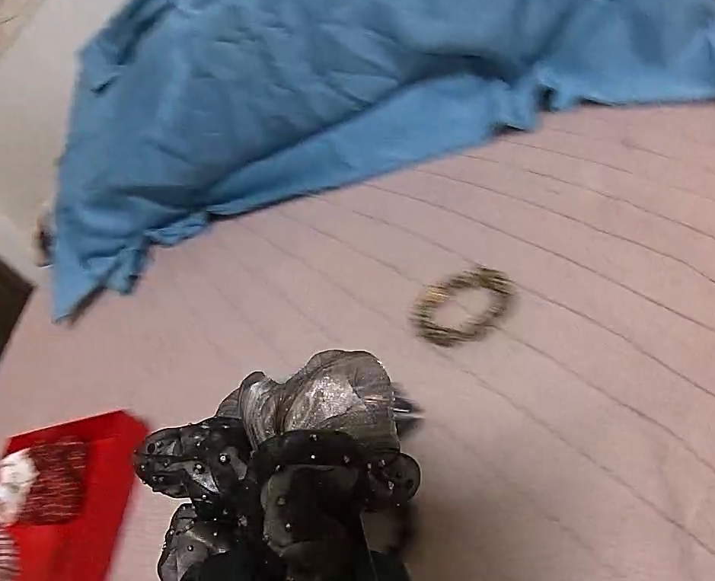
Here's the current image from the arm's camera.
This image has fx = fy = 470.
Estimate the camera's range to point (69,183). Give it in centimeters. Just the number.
66
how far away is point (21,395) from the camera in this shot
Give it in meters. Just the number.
0.56
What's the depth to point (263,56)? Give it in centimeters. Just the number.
46
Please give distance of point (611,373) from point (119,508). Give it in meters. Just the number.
0.34
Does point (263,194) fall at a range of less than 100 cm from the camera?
Yes.
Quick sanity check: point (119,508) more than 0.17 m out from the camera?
Yes.
